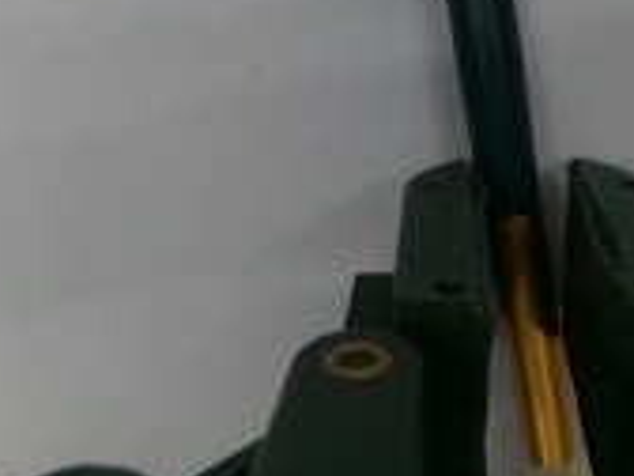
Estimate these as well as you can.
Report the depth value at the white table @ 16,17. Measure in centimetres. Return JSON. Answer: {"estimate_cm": 11.1}
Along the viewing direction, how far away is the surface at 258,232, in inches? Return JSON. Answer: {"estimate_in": 4.5}
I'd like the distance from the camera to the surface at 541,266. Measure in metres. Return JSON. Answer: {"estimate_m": 0.092}
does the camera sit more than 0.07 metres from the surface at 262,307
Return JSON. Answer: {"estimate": true}
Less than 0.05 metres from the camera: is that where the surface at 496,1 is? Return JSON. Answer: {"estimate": false}
